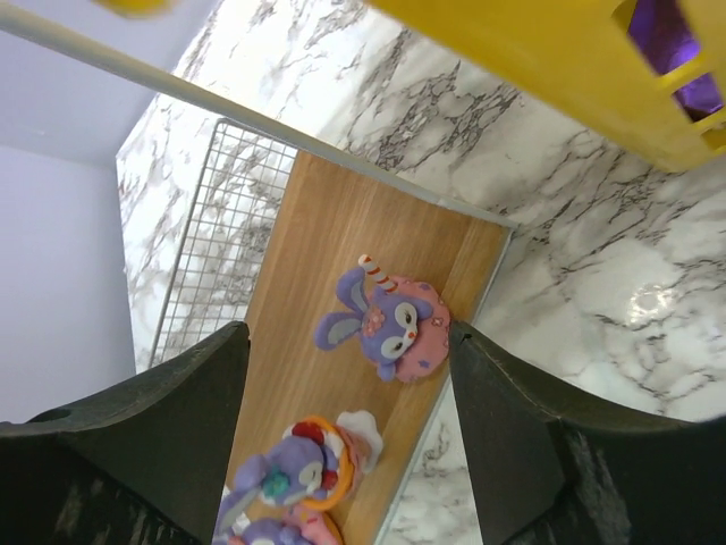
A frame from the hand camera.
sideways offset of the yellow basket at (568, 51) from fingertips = right 4.3 cm
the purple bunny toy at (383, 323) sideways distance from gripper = right 1.5 cm
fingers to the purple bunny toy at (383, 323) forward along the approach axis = 3.9 cm
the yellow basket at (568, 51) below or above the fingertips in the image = above
